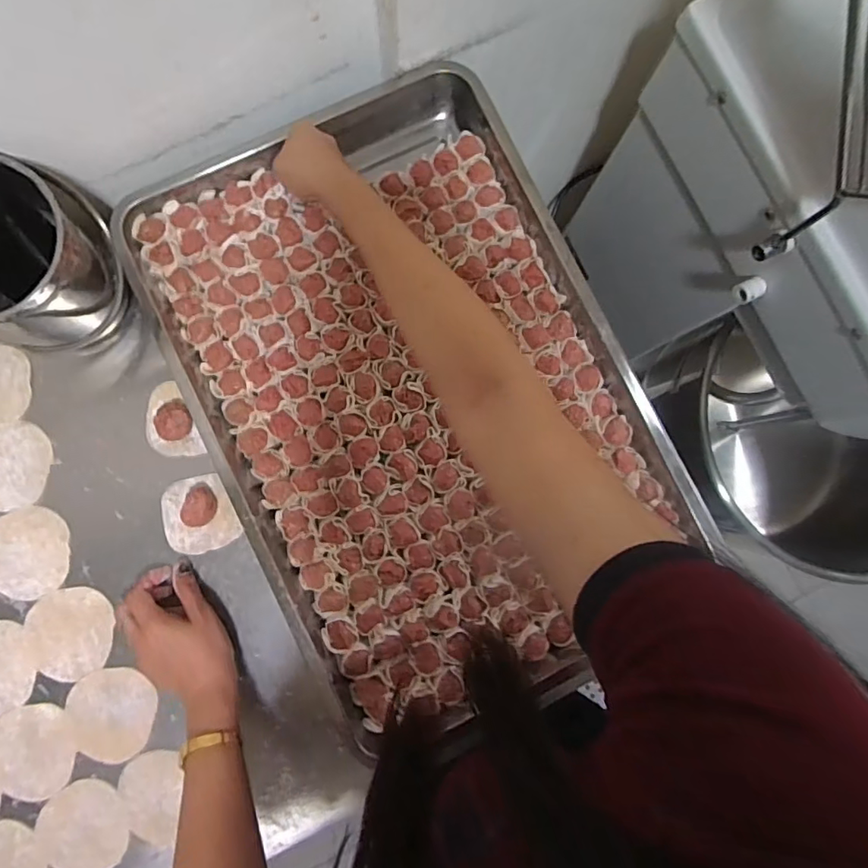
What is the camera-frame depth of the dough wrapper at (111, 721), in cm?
50.9
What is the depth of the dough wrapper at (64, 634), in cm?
51.3
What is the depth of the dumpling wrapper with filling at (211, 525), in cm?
52.1
